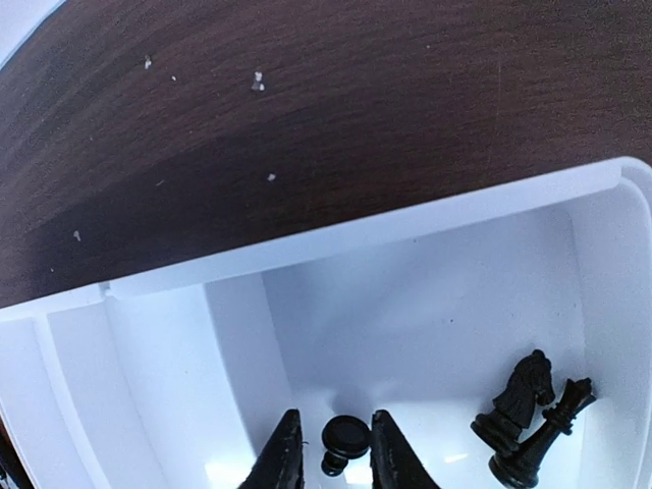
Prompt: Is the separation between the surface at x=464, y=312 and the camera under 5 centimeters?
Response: no

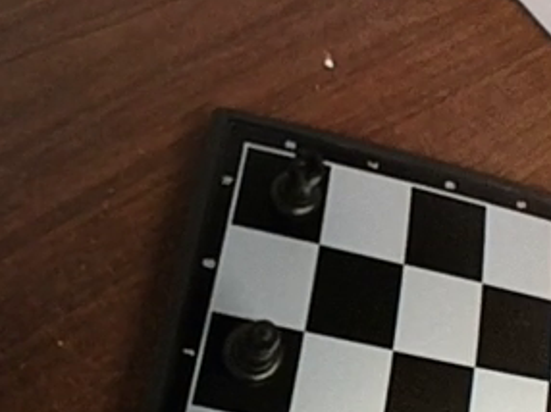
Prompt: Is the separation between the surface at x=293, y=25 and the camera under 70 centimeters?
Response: yes

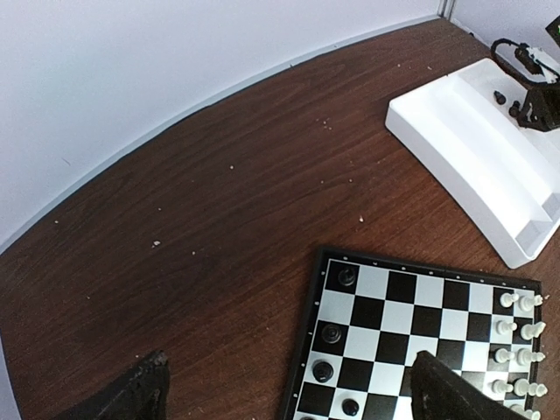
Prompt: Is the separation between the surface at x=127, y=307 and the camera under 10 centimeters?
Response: no

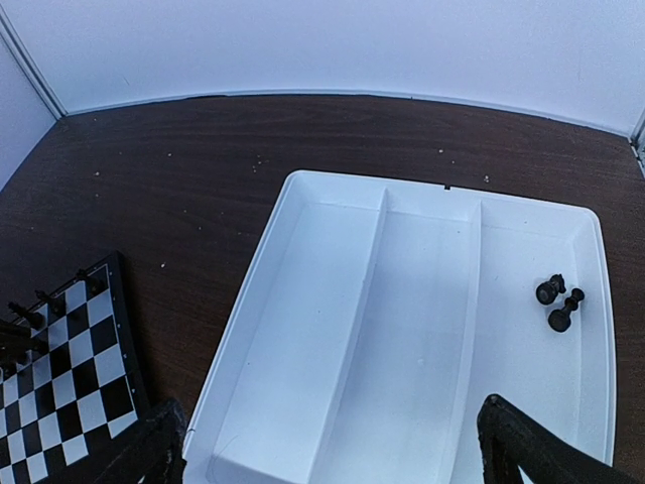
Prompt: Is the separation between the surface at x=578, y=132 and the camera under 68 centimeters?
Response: yes

